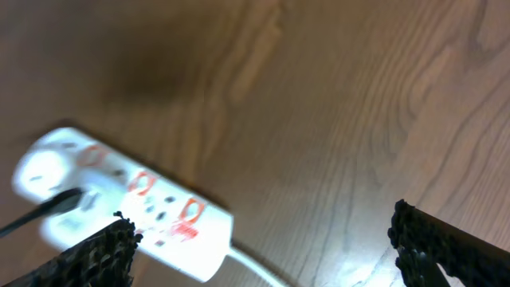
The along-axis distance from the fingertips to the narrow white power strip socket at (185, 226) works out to 4.6 inches.
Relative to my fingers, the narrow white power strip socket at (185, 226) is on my left.
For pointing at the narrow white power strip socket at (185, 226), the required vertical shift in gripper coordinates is down.
